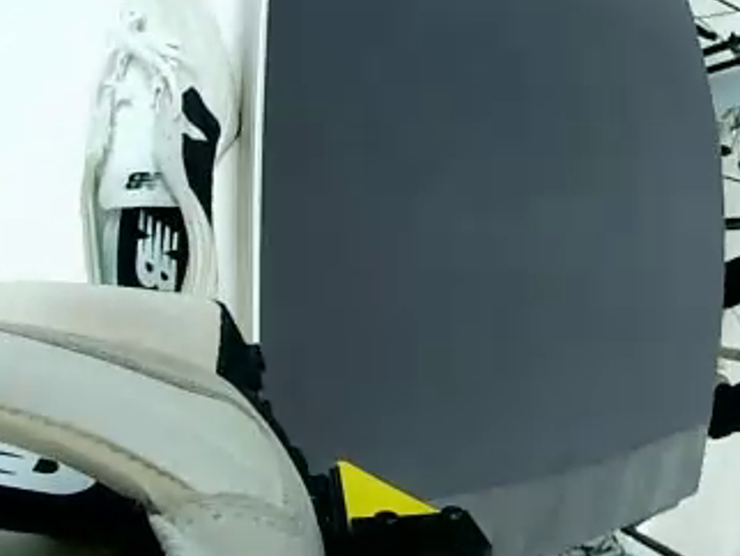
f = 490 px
Measure how far the surface at (577, 210) and the surface at (357, 325) are from each other.
Answer: approx. 271 millimeters
Farther one, the surface at (357, 325) or the surface at (180, 272)?
Answer: the surface at (357, 325)
Which of these is closer to the viewer: the surface at (205, 520) or the surface at (492, 187)?
Answer: the surface at (205, 520)
Does the surface at (504, 240) sit beyond the 800 millimeters mark from the camera? True or false?
Answer: false
